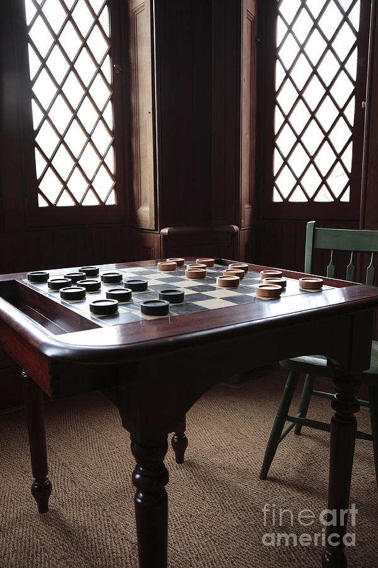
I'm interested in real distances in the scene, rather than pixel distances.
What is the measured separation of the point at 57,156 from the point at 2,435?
140cm

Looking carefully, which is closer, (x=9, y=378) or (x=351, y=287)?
(x=351, y=287)

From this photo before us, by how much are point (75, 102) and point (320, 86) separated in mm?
1320

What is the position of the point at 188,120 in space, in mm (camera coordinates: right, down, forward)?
(-2, -885, 2592)

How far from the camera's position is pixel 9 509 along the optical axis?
165cm

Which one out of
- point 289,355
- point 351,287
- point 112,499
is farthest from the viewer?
point 112,499

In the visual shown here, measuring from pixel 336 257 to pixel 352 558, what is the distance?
1.61 meters

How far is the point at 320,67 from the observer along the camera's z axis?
8.48 ft

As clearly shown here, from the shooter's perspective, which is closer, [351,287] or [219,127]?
[351,287]

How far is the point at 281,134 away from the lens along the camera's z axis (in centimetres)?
279

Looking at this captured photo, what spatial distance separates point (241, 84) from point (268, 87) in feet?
0.85

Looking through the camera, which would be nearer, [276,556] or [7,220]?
[276,556]

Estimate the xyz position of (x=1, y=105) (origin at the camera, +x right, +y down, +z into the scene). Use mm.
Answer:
(-895, -850, 2285)

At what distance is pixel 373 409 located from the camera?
1637mm

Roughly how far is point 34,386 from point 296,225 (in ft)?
5.95

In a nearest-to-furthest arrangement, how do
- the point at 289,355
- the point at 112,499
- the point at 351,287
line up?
the point at 289,355 < the point at 351,287 < the point at 112,499

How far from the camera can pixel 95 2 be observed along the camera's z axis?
2516 millimetres

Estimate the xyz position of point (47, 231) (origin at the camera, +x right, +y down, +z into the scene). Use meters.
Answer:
(-0.74, -0.27, 2.49)

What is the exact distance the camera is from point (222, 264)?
6.15 feet

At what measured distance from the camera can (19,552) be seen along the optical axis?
1453 mm

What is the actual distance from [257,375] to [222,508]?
1192 mm

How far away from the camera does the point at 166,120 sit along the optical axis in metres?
2.53

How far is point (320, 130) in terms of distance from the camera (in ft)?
8.67
